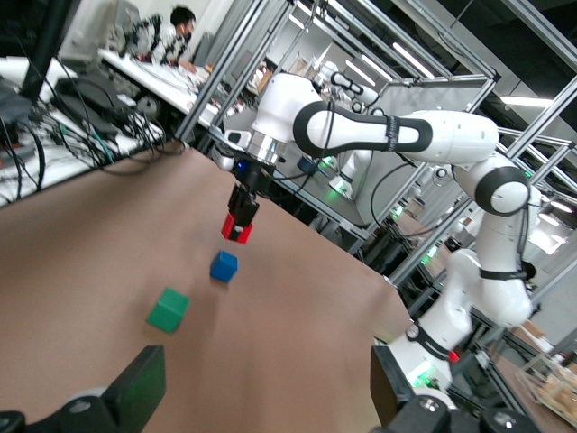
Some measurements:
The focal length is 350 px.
Can you tell how far the blue cube is from the camera? (in cm) Tell me briefly. It may not be in the frame, in which case answer null. -> Around 82.8 cm.
Find the distance between the spot at pixel (330,382) and the camera. (in cm) Answer in a sentence. -> That's 78.0 cm.
